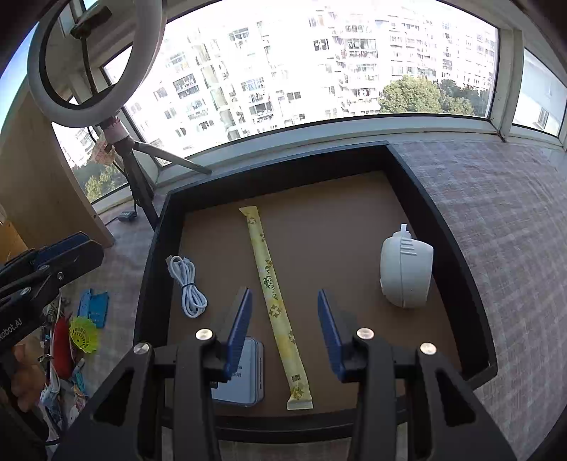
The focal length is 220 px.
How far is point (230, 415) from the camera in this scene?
15.9 centimetres

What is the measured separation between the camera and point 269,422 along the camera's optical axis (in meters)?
0.139

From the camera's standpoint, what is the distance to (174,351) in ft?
0.222

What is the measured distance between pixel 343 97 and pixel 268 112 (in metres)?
0.146

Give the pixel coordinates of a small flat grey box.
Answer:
(245, 376)

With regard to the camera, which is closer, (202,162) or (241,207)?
(241,207)

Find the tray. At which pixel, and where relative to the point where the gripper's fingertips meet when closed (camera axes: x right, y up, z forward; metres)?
(443, 227), offset (0.161, 0.045, 0.050)

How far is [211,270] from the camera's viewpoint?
264 millimetres

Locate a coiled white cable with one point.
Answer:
[188,285]

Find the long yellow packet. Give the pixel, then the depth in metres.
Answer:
[275, 301], 0.212 metres

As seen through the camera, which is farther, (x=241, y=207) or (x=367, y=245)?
(x=241, y=207)

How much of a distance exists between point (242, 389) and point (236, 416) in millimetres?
45

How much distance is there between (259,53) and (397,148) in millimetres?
291

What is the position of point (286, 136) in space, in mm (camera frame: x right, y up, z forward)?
(4, 188, 381)

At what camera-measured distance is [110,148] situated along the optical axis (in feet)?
0.713

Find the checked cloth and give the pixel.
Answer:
(496,213)

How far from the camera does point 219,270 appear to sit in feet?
0.856

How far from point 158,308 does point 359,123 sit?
44.8 cm

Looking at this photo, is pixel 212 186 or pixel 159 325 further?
pixel 212 186

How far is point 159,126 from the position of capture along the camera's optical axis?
1.126 ft

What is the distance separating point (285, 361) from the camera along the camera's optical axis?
0.179 m

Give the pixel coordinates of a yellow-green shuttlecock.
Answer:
(83, 335)

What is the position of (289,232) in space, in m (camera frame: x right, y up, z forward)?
(0.007, 0.005, 0.272)
